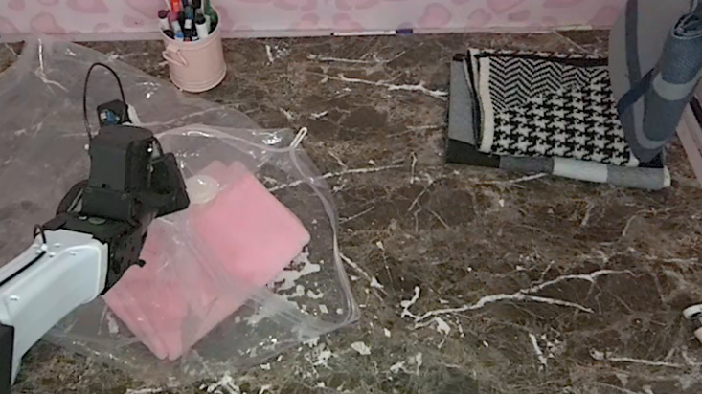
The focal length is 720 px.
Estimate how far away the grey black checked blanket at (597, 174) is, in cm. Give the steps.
Edges: (523, 170), (671, 177)
Physical size ≈ 20.2 cm
Apparent size = √((671 - 523)² + (177 - 170)²) = 148 px
Depth = focal length · physical size / apparent size = 720 · 20.2 / 148 = 98.3 cm
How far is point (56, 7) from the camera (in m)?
1.226
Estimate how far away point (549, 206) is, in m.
1.020
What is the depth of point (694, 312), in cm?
89.7
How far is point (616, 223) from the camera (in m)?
1.003
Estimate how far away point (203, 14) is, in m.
1.080
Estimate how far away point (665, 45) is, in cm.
75.0
